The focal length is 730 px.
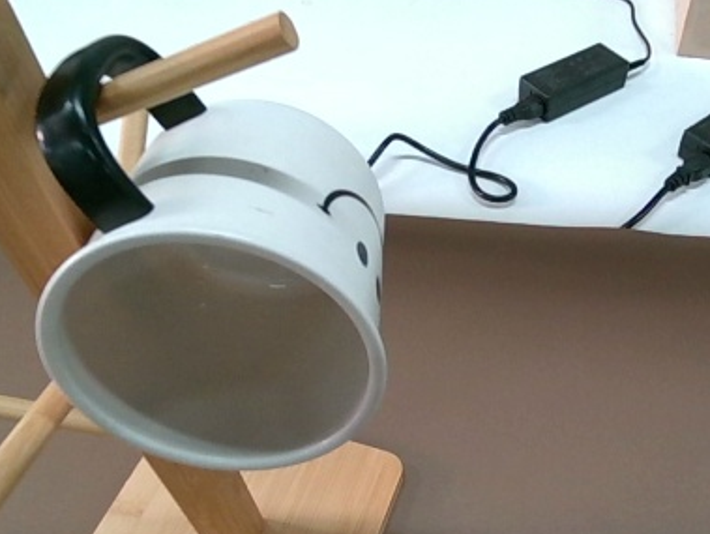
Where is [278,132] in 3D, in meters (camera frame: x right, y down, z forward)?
(-0.023, -0.041, 0.229)

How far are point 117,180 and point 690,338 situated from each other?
0.43 m

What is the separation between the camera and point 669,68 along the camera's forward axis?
737 mm

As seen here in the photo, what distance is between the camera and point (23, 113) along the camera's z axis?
20.2 cm

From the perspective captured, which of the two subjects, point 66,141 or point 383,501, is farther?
point 383,501

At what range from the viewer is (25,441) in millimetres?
221

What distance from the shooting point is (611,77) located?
70.3 cm

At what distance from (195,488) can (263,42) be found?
0.790ft

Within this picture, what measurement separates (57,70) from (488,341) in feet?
1.23

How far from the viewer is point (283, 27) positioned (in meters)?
0.18

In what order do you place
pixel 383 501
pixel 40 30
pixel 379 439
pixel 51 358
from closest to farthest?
pixel 51 358 < pixel 383 501 < pixel 379 439 < pixel 40 30

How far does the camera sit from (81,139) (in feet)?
0.62

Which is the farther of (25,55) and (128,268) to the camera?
(128,268)

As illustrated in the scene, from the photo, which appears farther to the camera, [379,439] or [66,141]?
[379,439]

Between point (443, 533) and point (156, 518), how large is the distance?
0.562 ft

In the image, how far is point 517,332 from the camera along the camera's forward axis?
517mm

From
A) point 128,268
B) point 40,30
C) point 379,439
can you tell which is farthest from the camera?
point 40,30

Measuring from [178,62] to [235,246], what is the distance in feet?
0.16

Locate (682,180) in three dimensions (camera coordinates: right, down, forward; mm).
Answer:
(288, -76, 611)

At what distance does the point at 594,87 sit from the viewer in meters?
0.70

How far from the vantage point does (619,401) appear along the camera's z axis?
46.9 centimetres

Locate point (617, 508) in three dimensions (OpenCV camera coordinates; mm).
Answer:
(160, 147, 420)

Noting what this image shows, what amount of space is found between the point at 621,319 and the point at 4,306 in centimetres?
46.3
